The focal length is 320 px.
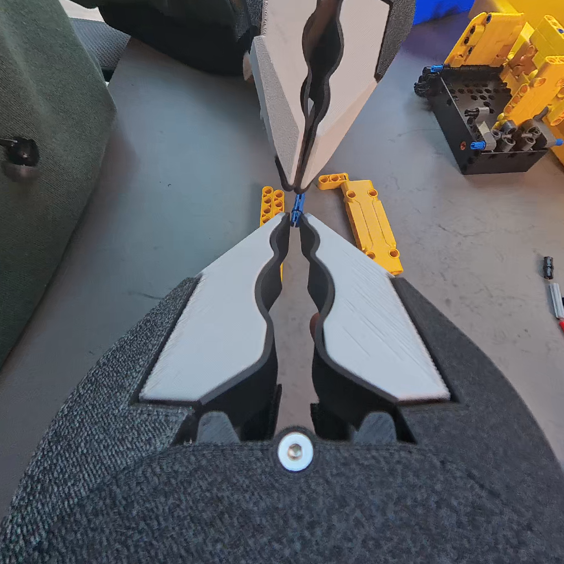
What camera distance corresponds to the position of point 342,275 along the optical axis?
0.096 metres

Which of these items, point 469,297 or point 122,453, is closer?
point 122,453

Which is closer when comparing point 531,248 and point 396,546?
point 396,546

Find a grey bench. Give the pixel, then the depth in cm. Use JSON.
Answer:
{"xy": [453, 269], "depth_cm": 20.5}

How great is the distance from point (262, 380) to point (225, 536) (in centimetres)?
3.0

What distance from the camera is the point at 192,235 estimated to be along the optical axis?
0.675ft

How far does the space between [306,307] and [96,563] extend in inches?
5.99

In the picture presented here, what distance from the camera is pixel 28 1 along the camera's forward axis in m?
0.166

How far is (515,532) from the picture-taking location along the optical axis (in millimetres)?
46

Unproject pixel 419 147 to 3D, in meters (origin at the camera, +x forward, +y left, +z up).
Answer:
(0.244, -0.114, 0.113)

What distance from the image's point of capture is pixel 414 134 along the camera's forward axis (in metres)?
0.248

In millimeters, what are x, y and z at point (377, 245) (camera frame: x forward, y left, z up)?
(200, -63, 26)

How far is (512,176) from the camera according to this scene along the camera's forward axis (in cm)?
23.7

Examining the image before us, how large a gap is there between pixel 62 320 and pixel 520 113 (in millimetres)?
319

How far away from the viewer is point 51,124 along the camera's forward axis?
17.2 cm

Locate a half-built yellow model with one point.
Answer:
(514,81)

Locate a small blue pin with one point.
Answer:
(297, 211)

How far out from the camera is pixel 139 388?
0.070 metres

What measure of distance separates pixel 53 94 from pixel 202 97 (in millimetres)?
110
